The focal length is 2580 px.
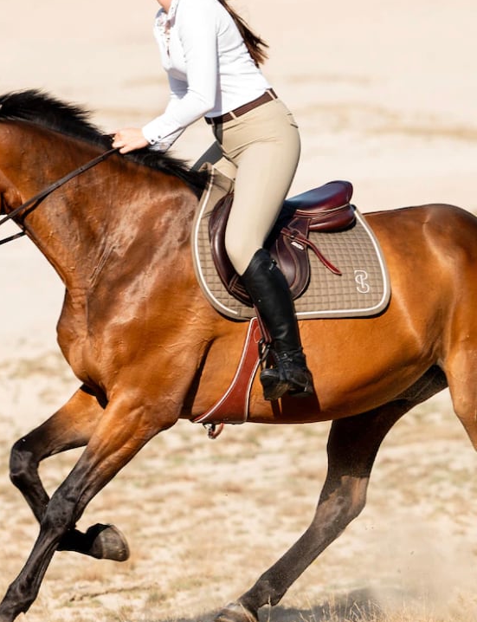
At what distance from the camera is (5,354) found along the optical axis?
35.6m

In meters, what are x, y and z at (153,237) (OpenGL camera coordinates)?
(-0.43, 0.37, -13.18)

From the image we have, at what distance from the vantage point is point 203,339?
43.1 feet

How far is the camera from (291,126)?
13.5 metres

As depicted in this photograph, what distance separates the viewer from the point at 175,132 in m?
12.8

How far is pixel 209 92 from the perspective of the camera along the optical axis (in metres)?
12.5

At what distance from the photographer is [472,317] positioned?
1452 cm

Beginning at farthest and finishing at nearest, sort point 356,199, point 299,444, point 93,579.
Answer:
1. point 356,199
2. point 299,444
3. point 93,579

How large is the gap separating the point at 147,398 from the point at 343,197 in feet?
6.23

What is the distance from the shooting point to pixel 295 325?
510 inches

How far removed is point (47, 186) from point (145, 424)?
1.31 metres

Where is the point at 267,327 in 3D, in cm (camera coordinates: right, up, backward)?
(14, -8, -1296)

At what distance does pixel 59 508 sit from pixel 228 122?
7.37ft

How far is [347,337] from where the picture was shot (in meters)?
13.7

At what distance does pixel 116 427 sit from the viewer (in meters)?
12.8

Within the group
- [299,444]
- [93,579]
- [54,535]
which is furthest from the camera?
[299,444]

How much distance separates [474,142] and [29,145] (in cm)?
5802

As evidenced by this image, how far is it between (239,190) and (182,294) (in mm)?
599

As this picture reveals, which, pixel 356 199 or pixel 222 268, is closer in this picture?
pixel 222 268

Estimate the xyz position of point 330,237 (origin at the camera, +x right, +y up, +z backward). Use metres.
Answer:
(0.49, 0.39, -13.92)

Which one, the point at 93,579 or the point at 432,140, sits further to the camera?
the point at 432,140

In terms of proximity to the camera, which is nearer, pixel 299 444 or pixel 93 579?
pixel 93 579

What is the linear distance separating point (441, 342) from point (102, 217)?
2365 millimetres
